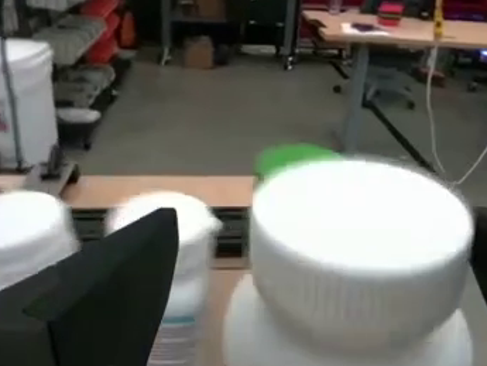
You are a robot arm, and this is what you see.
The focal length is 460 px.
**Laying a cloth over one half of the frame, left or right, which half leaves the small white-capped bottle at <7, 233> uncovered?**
Right.

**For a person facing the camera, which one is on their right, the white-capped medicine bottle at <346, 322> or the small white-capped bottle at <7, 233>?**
The small white-capped bottle.

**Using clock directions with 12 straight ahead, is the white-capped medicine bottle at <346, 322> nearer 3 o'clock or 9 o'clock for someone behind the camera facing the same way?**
3 o'clock.

